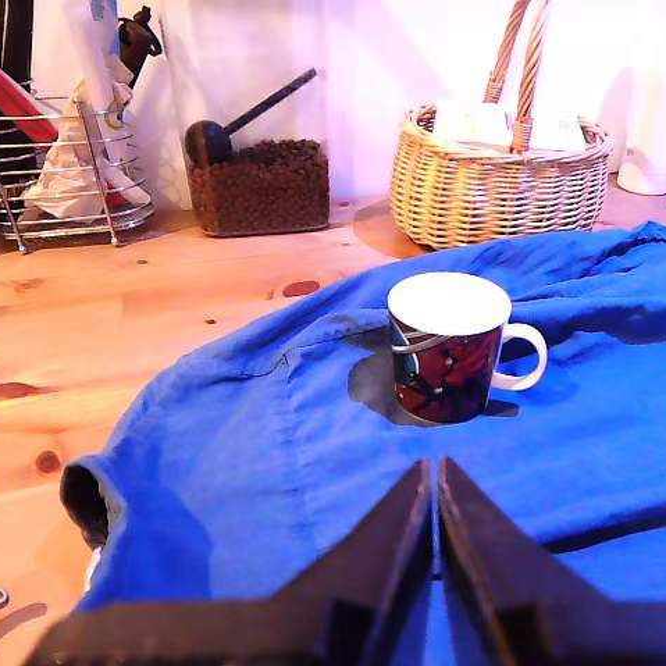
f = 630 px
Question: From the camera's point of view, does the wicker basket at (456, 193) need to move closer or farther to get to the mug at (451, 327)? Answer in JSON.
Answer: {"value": "closer"}

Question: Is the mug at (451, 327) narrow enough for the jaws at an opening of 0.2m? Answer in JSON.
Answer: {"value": true}

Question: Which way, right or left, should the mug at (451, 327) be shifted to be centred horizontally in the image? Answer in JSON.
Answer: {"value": "left"}

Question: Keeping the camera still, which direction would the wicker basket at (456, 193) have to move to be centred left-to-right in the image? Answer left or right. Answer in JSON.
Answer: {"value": "left"}

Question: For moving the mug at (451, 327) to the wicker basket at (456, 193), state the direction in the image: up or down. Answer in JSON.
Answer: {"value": "up"}

